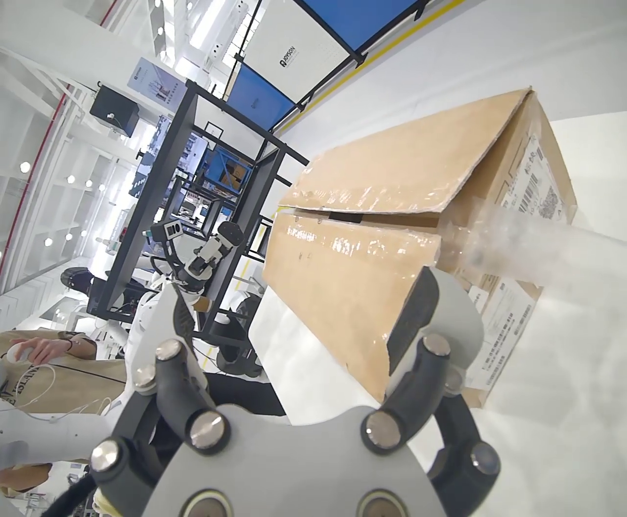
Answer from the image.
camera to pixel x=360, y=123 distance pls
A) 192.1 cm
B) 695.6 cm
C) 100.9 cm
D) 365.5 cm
A
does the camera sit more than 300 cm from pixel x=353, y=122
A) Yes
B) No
B
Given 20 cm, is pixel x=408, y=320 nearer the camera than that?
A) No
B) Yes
B
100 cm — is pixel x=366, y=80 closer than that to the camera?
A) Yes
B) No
B
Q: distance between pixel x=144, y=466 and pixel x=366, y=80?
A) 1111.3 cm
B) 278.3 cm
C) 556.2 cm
B
